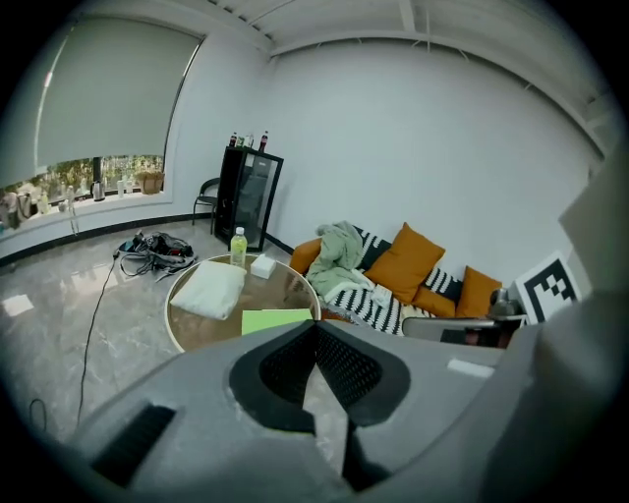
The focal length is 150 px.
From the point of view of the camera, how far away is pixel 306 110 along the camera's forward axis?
128.3 centimetres

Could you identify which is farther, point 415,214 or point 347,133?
point 347,133

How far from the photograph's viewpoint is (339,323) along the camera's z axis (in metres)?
0.097

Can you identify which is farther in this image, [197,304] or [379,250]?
[379,250]

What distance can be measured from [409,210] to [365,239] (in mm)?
432

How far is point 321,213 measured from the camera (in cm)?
146.4

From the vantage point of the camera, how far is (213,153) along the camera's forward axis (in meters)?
1.544

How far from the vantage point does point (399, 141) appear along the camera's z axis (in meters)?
0.965

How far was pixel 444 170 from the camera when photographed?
2.763 ft

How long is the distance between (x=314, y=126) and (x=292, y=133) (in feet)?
0.924

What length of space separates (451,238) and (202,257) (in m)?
2.158

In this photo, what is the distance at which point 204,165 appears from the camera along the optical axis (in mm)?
1533

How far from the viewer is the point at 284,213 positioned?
1.711 meters

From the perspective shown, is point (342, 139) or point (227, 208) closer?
point (342, 139)

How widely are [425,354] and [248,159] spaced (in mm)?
1495

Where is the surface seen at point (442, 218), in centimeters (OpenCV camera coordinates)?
(98.9, -22.4, 92.9)

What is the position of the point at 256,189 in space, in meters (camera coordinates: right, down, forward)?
(-0.559, -0.558, 1.309)

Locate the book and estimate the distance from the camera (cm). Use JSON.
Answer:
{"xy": [276, 319], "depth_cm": 45.0}
